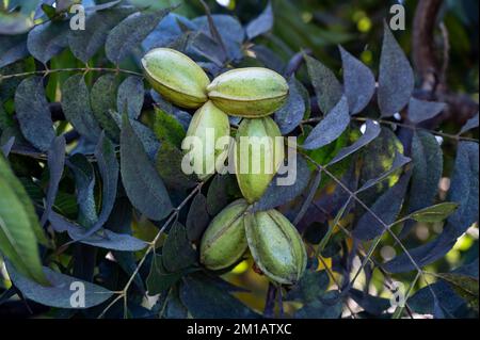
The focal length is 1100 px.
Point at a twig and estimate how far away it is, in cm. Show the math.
Position in the image: (374, 216)
Edge pixels: (304, 154), (434, 294)
Size in the image = √((434 - 304)² + (294 - 154)²) = 191 px
Real size ≈ 11.7 cm
Depth = focal length · real size / size in the image = 1100 · 11.7 / 191 = 67.4 cm
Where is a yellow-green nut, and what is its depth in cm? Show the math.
Position in the image: (257, 156)
Edge pixels: (251, 203), (262, 118)
Size in the image = √((262 - 251)² + (203 - 118)²) = 86 px
Real size ≈ 4.8 cm
Depth = focal length · real size / size in the image = 1100 · 4.8 / 86 = 61.4 cm
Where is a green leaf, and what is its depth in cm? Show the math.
Position in the image: (142, 177)
Edge pixels: (123, 116), (159, 220)
Size in the image = √((159 - 123)² + (220 - 116)²) = 110 px
Real size ≈ 6.2 cm
Depth = focal length · real size / size in the image = 1100 · 6.2 / 110 = 62.0 cm
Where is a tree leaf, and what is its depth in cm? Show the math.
Position in the image: (107, 181)
Edge pixels: (99, 229), (104, 133)
Size in the image = √((104 - 99)² + (229 - 133)²) = 96 px
Real size ≈ 5.5 cm
Depth = focal length · real size / size in the image = 1100 · 5.5 / 96 = 63.0 cm
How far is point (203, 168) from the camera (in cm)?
61.8
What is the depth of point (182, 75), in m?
0.631
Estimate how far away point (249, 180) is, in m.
0.624
